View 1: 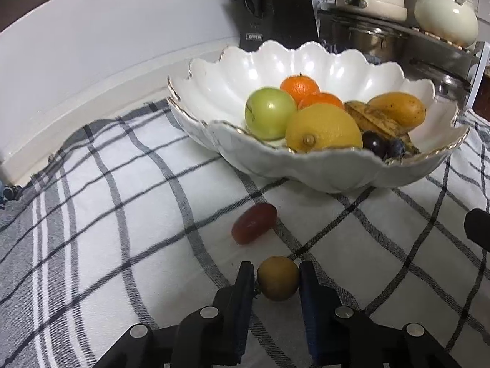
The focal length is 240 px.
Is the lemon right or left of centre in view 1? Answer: Right.
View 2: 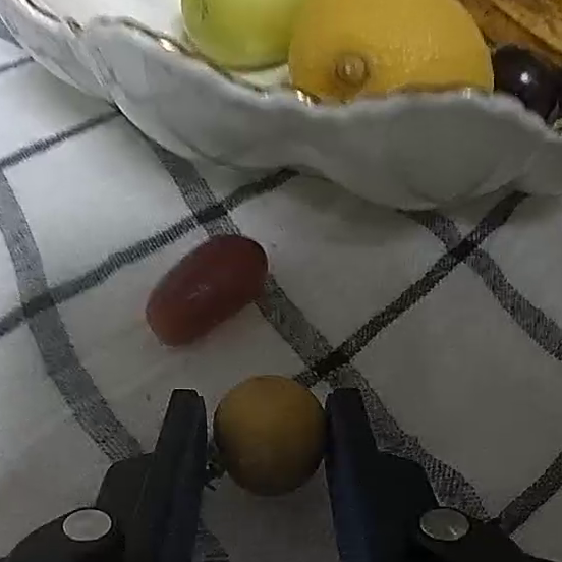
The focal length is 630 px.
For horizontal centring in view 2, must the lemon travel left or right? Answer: Left.
